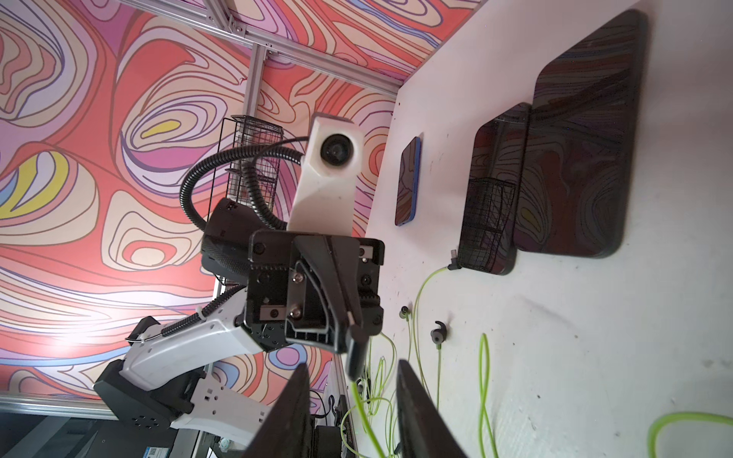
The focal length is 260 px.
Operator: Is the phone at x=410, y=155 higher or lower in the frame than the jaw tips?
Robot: higher
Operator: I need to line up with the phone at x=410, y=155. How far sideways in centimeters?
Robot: 10.3 cm right
